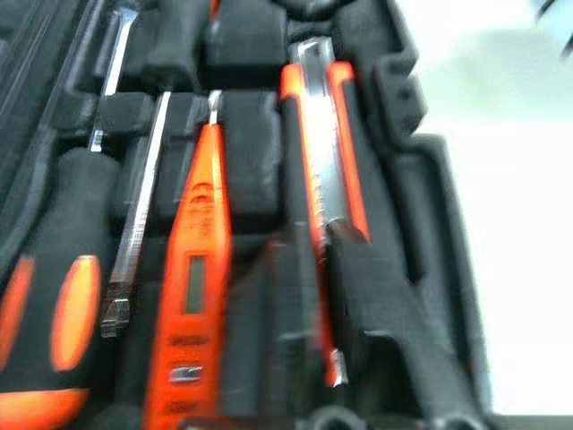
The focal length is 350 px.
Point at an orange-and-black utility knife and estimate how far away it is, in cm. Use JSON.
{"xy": [185, 362], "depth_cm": 8.2}
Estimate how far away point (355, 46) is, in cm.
13.6
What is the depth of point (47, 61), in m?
0.122
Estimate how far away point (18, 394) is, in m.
0.078
